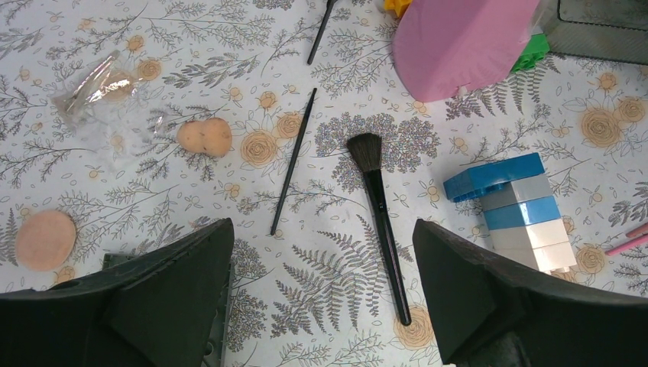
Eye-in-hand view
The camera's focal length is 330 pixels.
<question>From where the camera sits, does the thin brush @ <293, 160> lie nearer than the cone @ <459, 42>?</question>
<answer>No.</answer>
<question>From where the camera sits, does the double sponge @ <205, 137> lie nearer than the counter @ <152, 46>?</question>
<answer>Yes.</answer>
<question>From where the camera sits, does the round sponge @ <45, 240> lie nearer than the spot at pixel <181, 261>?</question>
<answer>No.</answer>
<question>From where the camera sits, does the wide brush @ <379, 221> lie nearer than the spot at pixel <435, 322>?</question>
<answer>No.</answer>
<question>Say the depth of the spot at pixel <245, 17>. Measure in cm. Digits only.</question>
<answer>38.2</answer>
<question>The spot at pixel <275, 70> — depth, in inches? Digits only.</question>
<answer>14.5</answer>
